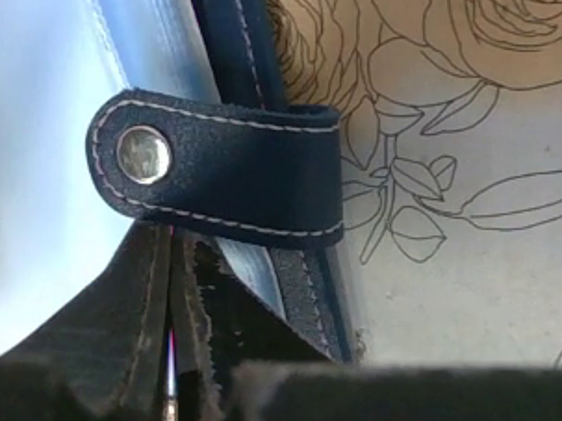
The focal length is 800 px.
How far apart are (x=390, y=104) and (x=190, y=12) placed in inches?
1.39

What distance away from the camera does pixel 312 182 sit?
123 millimetres

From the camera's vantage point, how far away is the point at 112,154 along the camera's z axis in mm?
124

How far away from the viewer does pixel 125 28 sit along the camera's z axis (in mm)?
133

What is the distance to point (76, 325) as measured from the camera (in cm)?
8.9

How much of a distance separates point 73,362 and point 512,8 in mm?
78

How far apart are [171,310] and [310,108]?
1.97 inches

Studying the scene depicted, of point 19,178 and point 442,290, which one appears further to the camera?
point 19,178

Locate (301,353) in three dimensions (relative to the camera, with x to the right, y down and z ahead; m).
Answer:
(0.002, 0.015, 0.087)

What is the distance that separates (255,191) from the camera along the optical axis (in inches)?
4.80

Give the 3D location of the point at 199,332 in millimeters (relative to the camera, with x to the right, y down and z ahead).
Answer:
(-9, 13, 88)

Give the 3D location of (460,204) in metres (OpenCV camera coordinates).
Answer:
(0.028, -0.001, 0.132)

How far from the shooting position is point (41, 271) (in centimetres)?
17.1

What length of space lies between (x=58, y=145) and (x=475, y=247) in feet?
0.26

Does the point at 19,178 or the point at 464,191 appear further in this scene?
the point at 19,178

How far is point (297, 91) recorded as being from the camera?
0.449ft

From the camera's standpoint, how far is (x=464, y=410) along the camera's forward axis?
0.04m

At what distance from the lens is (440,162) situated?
0.13 m

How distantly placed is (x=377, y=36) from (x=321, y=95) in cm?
1.4

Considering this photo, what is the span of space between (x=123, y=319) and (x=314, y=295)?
57mm
